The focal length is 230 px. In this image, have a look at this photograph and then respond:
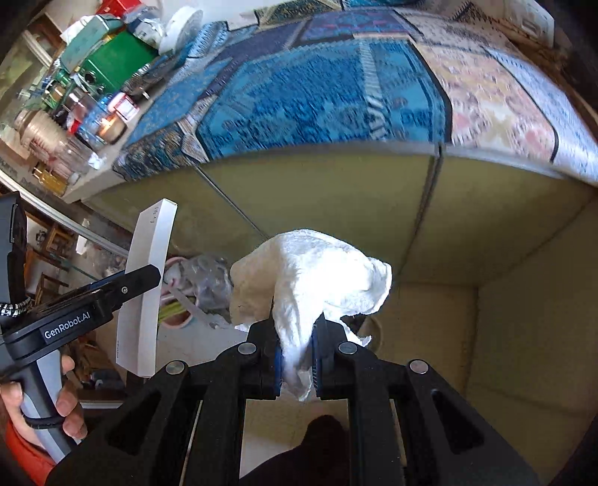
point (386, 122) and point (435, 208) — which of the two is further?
point (435, 208)

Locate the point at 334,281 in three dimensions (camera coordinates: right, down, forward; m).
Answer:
(0.020, 0.017, 0.111)

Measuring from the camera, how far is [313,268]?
4.22 inches

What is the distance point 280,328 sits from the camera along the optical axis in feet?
0.30

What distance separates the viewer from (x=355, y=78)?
0.489 feet

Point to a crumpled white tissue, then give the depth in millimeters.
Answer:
[314, 277], 106 millimeters

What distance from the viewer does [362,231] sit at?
37.2 cm

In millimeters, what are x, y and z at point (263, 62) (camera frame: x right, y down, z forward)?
(-40, -236, 220)

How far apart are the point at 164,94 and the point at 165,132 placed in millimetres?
214

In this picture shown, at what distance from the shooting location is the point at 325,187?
0.26 m

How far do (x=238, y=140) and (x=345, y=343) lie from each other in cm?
19.1

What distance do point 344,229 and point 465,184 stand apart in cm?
22.1

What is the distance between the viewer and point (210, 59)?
1.018 ft

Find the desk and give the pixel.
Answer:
(262,176)

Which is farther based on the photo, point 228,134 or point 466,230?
point 466,230

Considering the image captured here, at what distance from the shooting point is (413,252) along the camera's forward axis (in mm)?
409

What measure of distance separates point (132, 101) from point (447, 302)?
3.416ft

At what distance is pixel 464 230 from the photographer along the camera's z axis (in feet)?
0.89

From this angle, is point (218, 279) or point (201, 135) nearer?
point (201, 135)
